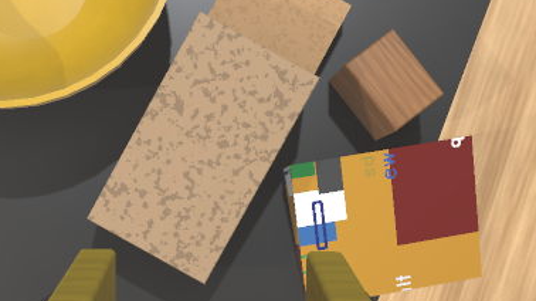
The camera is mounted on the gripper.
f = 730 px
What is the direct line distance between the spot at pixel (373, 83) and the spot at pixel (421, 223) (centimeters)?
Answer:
Around 8 centimetres
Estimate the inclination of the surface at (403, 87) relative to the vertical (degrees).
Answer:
Around 90 deg
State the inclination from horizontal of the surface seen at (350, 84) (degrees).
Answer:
Around 89 deg
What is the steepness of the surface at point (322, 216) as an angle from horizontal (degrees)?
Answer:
Around 18 deg
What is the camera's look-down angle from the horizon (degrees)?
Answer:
Around 80 deg
